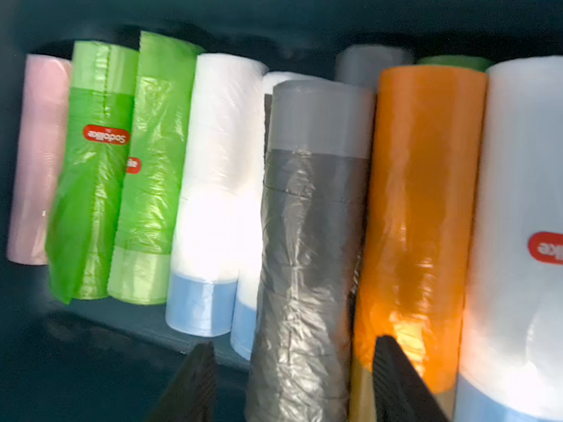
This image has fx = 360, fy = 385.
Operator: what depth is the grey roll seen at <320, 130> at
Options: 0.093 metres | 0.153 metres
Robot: 0.153 metres
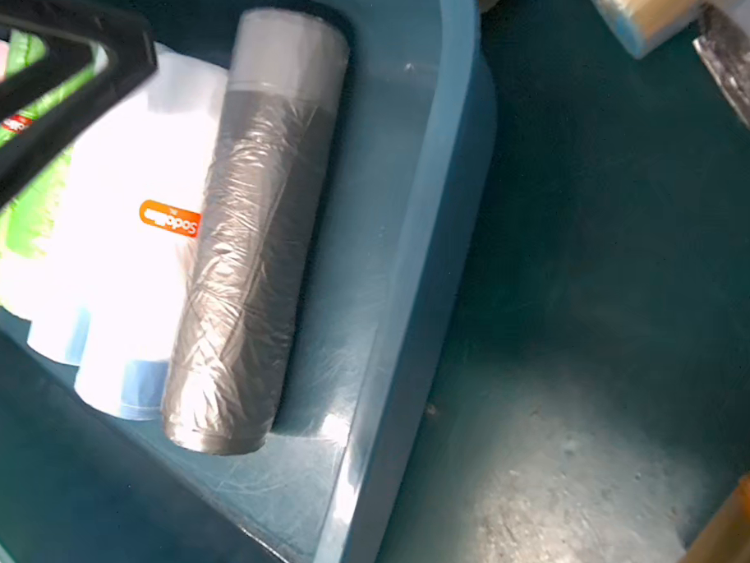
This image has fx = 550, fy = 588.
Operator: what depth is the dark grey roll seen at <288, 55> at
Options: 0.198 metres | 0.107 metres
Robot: 0.198 metres
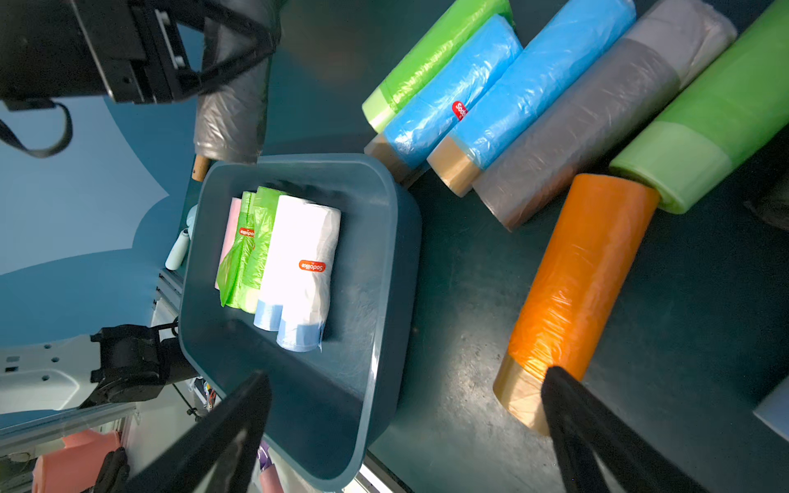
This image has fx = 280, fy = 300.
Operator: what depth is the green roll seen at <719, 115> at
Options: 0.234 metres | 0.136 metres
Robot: 0.136 metres
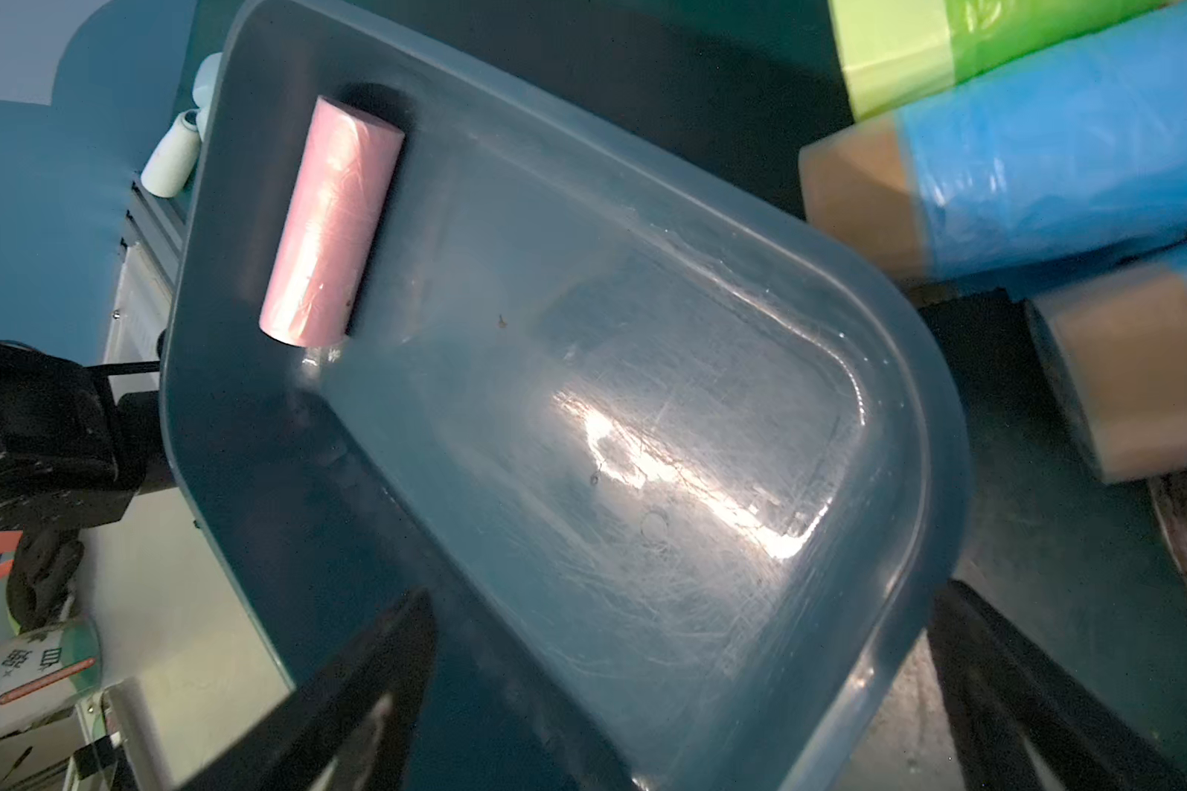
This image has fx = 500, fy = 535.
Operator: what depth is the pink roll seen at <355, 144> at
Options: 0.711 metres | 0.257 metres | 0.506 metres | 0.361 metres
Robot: 0.257 metres
